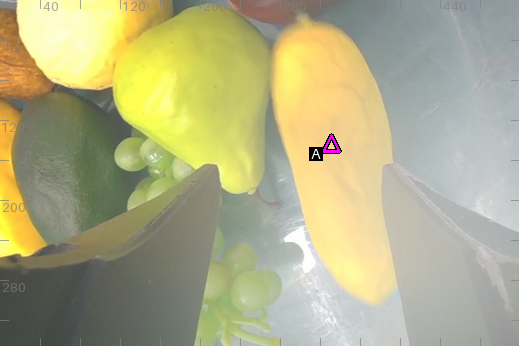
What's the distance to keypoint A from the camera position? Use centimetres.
About 16.3 cm from the camera.
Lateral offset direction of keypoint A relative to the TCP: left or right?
Right!
